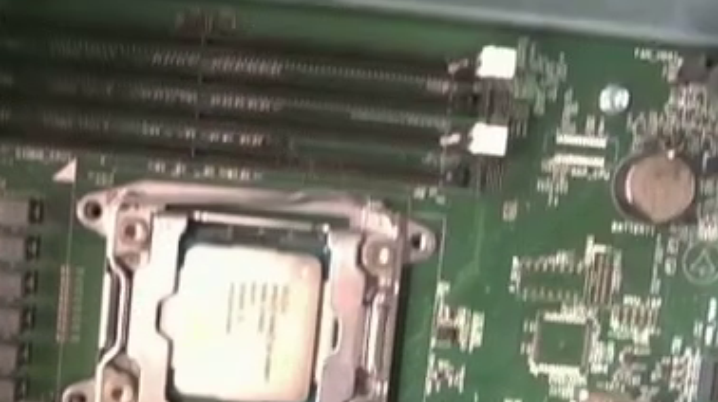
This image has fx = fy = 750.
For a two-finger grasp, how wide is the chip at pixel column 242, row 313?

Approximately 45mm.

